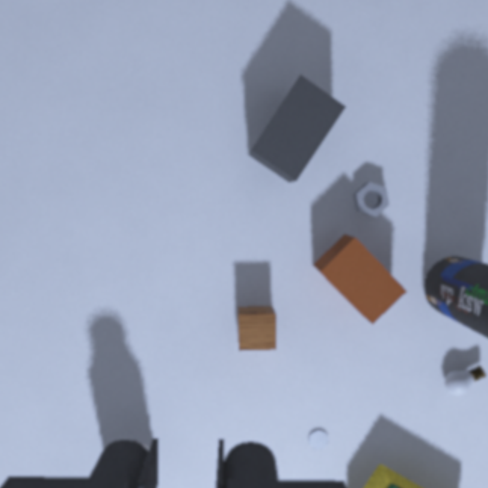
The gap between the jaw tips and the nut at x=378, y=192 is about 14.3 inches.
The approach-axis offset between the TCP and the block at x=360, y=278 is 11.8 inches.
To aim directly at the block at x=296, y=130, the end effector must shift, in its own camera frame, up.
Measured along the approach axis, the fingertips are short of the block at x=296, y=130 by 11.4 inches.
